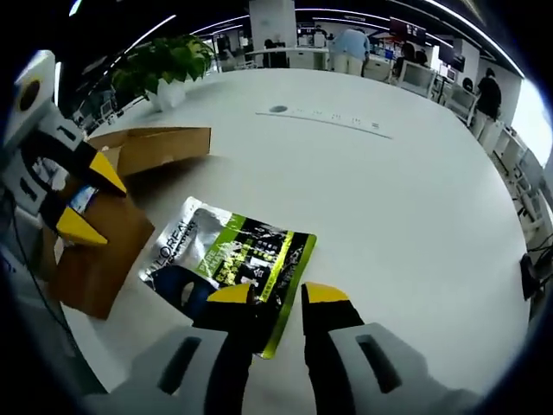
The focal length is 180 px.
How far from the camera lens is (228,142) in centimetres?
29.4

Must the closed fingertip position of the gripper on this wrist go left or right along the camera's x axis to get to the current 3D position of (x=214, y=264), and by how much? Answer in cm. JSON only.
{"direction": "left", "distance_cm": 7.1}

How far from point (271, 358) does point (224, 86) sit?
2.548ft

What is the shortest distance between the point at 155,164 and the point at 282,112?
280 millimetres

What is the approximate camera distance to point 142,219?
170 millimetres

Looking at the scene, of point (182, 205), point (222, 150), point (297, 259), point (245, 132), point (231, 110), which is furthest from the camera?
point (231, 110)

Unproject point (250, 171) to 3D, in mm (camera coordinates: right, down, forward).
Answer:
(-36, -44, 241)

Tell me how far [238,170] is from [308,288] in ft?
0.625

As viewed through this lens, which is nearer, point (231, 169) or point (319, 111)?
point (231, 169)

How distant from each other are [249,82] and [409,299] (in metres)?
0.754

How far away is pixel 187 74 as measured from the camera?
45.3 centimetres

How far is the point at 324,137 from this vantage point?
0.282 metres

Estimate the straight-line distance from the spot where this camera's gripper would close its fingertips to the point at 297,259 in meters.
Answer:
0.032

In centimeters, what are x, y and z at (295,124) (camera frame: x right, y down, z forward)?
(3.3, -15.1, 31.7)

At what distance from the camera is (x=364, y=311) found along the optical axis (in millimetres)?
124

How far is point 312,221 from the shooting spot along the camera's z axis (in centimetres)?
18.5

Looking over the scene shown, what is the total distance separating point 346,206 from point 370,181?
0.192 ft

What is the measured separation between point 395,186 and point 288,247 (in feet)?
0.546

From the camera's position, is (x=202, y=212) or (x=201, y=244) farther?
(x=202, y=212)

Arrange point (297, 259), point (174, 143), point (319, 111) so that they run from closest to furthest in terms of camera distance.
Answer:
1. point (297, 259)
2. point (174, 143)
3. point (319, 111)

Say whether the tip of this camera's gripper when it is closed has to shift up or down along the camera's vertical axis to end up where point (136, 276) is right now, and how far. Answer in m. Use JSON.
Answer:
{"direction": "down", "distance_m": 0.028}

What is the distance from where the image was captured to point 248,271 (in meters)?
0.156

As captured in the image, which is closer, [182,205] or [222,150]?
[182,205]

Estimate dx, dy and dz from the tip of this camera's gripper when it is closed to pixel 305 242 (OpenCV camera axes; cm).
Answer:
(1.5, -2.0, 4.0)

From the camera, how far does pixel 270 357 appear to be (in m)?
0.106

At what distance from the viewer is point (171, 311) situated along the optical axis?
0.431ft

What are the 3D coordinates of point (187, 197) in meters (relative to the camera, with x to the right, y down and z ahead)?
(-0.119, -0.009, 0.220)
